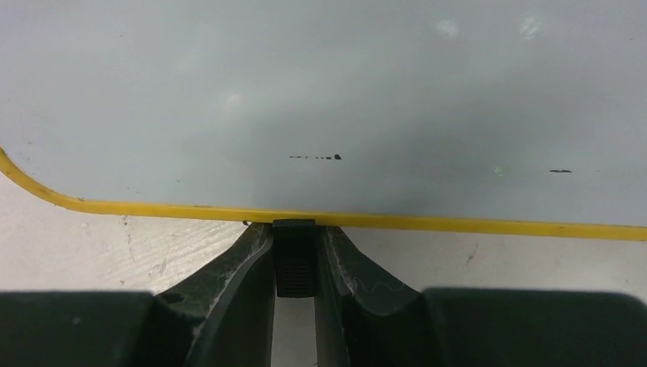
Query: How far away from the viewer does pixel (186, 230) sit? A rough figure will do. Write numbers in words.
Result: fifteen centimetres
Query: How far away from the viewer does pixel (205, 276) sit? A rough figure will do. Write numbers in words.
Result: nine centimetres
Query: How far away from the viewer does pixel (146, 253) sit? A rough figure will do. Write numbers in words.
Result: fifteen centimetres
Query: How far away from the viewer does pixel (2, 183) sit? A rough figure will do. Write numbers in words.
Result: sixteen centimetres
